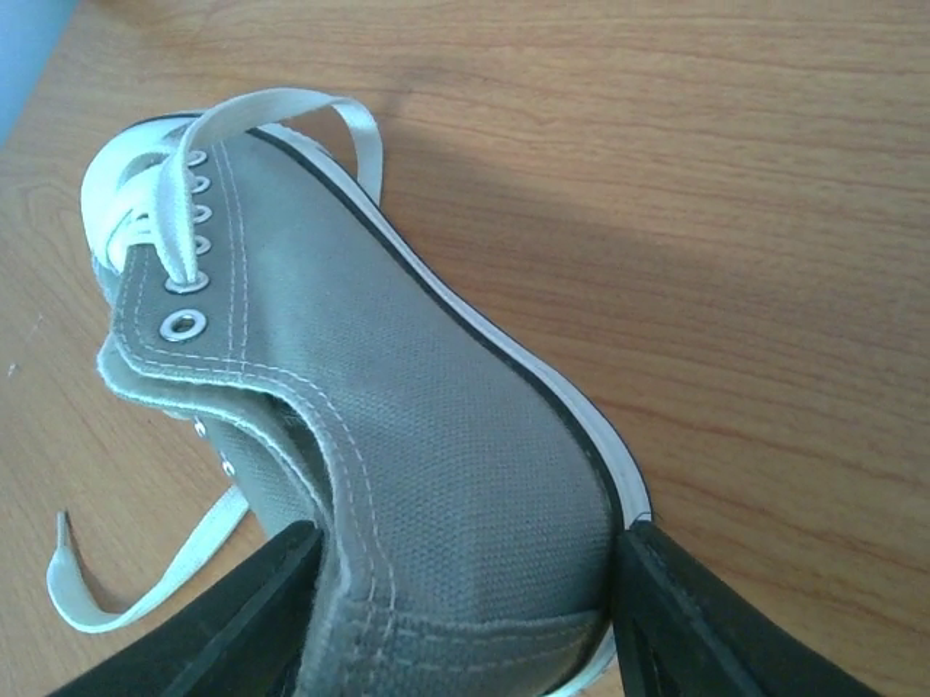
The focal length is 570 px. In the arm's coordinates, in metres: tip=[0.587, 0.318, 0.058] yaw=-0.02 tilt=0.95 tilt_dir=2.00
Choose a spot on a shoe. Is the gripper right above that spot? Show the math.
Shoe: pixel (366, 410)
Going straight down, the gripper lands at: (471, 548)
Gap right in the image ≈ -0.006 m
Gap up in the image ≈ 0.019 m
Image right, in the arm's axes = (cos(yaw), sin(yaw)) = (cos(-0.02), sin(-0.02)) = (1.000, -0.020)
Image up, in the arm's axes = (-sin(yaw), cos(yaw)) = (0.020, 1.000)
Move = gap right · image right + gap up · image up = -0.006 · (1.000, -0.020) + 0.019 · (0.020, 1.000) = (-0.006, 0.019) m
Goal = tip + move = (0.587, 0.318) + (-0.006, 0.019) = (0.581, 0.337) m
Length of the move = √((-0.006)² + 0.019²) = 0.01992 m
Lined up (within 0.02 m)? 0.01992 < 0.02, so yes
